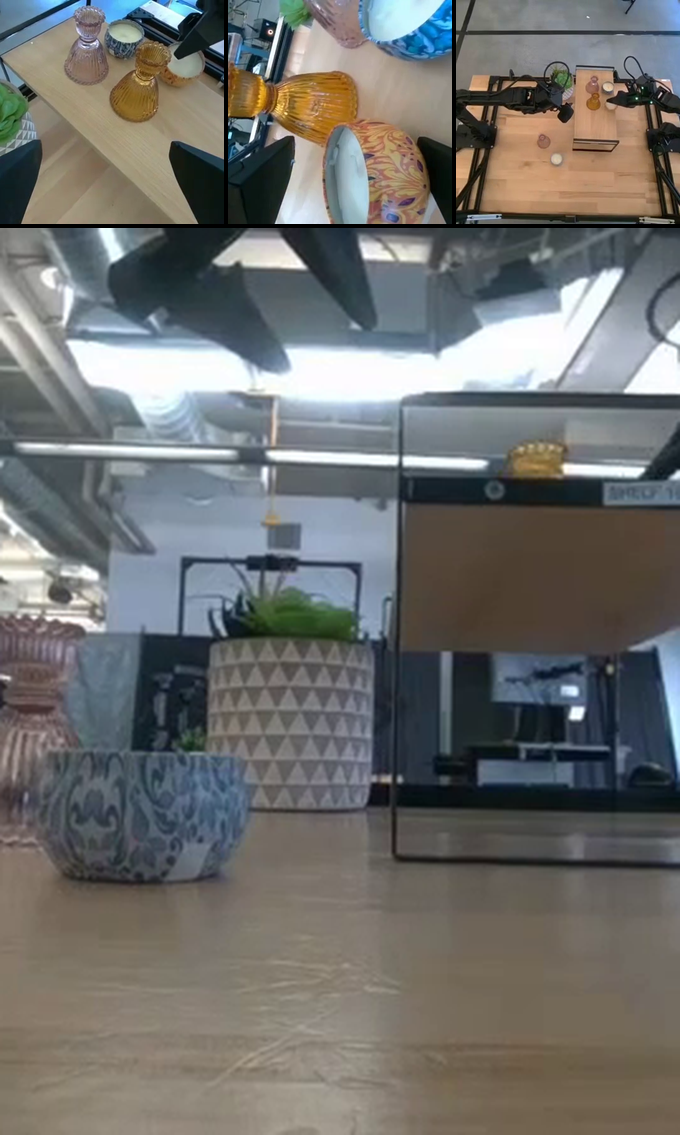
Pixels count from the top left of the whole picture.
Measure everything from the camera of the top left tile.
| the blue-patterned round bowl holder at [125, 38] distance from viewpoint | 32 cm |
| the blue-patterned round bowl holder at [125, 38] horizontal side vs hand | right |
